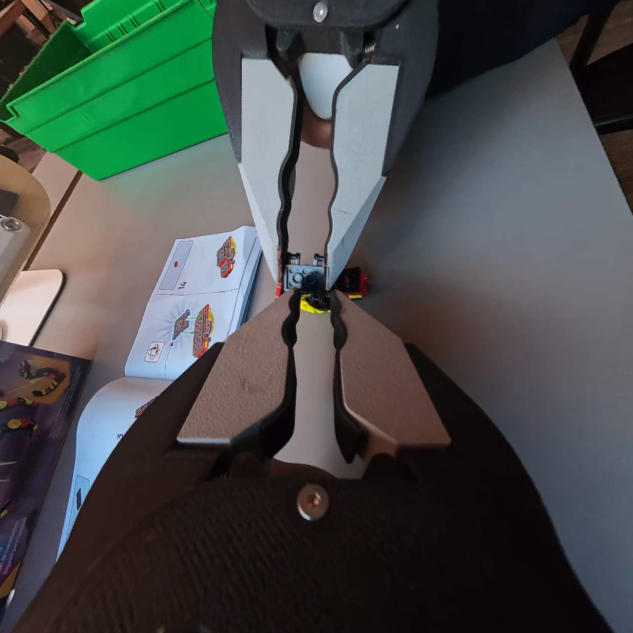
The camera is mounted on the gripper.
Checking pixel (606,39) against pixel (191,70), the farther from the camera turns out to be pixel (606,39).
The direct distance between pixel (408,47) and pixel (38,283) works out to 16.8 in.
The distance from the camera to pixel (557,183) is 6.3 in.
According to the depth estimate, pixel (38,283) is 12.4 in from the camera.
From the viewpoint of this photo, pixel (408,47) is 4.2 in away.
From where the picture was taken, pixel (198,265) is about 9.4 in away.
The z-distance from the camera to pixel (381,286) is 6.8 in.
